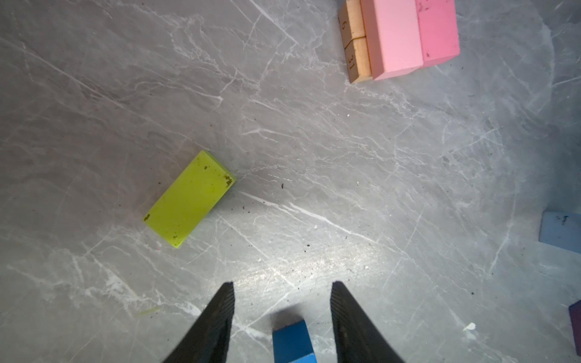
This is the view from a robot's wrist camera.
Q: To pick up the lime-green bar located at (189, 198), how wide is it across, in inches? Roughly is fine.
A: About 1 inch
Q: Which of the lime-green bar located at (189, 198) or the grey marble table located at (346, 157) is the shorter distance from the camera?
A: The lime-green bar
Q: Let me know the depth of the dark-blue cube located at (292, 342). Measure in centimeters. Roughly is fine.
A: About 16 centimeters
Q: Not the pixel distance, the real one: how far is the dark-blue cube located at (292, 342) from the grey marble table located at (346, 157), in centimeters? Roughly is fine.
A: About 14 centimeters
